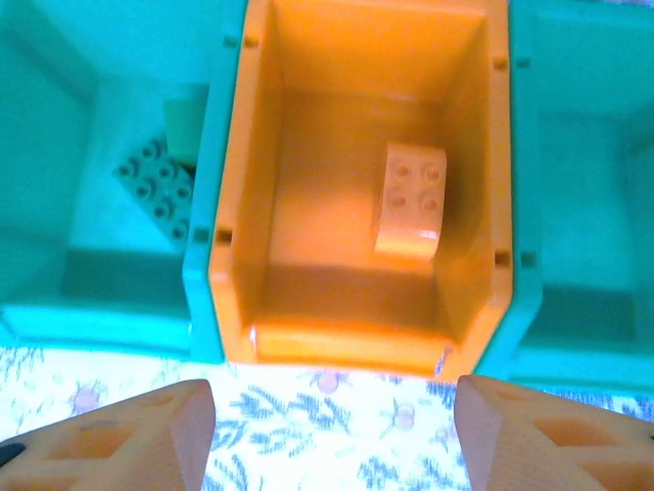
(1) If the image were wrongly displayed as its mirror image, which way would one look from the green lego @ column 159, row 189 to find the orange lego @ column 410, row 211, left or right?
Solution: left
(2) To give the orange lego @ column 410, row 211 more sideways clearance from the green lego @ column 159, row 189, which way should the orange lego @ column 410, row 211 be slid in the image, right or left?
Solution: right
